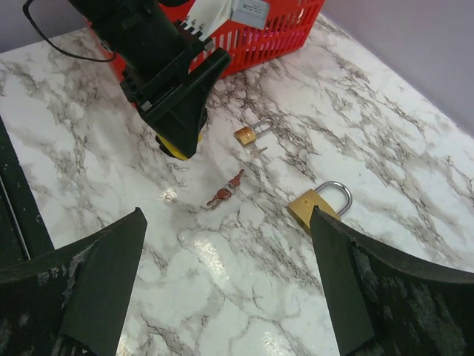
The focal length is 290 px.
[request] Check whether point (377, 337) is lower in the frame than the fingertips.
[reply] Yes.
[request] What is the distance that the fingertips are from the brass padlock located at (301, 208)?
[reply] 30.1 cm.
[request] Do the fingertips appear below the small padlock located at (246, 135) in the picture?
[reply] Yes.
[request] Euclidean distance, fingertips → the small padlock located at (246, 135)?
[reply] 35.9 cm.
